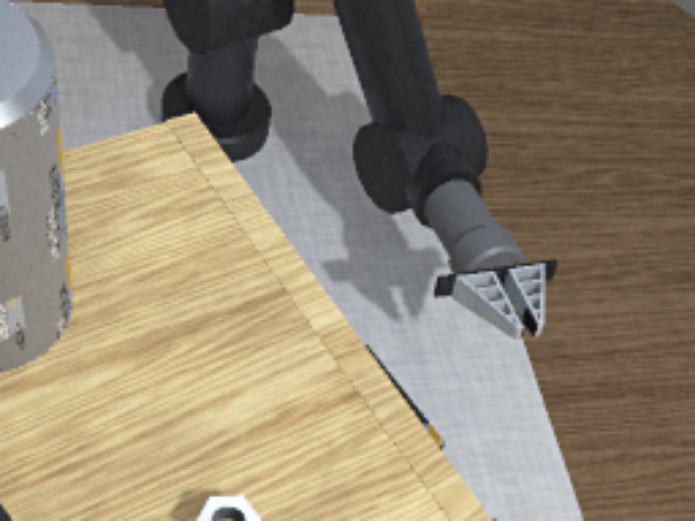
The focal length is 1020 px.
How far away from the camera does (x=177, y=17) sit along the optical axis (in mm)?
992

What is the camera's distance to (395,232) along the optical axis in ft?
3.509

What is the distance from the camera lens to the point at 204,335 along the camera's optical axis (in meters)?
0.401

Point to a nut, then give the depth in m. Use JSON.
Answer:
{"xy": [226, 511], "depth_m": 0.348}

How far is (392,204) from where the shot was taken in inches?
37.44

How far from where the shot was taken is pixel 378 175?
3.123 feet

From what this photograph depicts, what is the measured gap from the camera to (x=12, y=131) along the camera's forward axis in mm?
294

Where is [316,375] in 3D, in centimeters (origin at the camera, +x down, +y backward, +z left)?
(4.6, -39.8, 1.2)

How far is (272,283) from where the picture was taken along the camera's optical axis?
42.4 cm

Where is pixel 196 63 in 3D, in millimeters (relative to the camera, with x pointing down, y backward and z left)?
(-186, -1026, 145)

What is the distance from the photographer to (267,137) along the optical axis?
1.115 meters
